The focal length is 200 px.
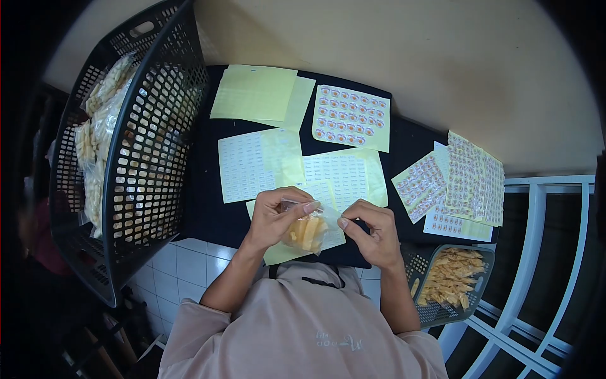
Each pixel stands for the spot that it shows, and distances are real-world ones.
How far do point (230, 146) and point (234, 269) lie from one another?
302mm

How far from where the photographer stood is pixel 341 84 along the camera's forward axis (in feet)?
1.52

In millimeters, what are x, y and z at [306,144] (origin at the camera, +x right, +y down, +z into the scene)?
(-18, -134, 461)

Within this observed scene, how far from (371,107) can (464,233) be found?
609 mm

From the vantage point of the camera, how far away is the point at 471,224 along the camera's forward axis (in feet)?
1.99

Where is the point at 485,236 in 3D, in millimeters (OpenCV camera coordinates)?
(790, 168, 616)

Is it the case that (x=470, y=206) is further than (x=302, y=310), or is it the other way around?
(x=470, y=206)

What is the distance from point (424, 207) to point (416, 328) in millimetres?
392

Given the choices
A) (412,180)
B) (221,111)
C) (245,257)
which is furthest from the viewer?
(412,180)

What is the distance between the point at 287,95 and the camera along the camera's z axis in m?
0.45

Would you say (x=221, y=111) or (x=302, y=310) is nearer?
(x=302, y=310)

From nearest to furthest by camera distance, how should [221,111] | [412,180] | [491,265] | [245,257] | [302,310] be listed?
[302,310] → [245,257] → [221,111] → [412,180] → [491,265]

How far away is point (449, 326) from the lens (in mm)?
869

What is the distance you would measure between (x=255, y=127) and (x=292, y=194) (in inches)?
10.78

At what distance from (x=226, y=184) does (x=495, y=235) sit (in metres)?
1.11

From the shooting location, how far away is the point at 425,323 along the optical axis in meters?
0.77

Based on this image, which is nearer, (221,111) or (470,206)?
(221,111)

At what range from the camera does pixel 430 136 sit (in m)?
0.58

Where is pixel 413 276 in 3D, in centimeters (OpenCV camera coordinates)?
(42.8, 33.3, 71.0)

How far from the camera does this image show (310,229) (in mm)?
303

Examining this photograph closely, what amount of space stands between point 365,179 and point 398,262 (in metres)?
0.25

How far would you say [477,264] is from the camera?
2.445ft

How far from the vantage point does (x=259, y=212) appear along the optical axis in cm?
27.7
